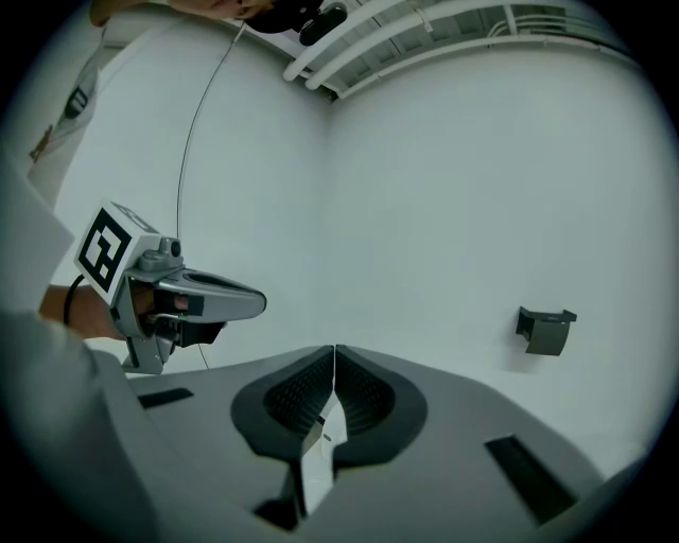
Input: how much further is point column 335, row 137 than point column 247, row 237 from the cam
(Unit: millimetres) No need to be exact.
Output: Depth difference is 307 mm.
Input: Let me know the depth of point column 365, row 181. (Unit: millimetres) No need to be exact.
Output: Point column 365, row 181 sits about 857 mm away.
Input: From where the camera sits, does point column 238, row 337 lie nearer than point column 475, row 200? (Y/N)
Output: N
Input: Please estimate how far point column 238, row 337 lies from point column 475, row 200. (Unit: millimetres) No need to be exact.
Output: Looks like 1245 mm.
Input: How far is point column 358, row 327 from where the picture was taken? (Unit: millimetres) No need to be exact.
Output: About 844 mm.
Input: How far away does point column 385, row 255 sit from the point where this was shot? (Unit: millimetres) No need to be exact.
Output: About 761 mm from the camera.
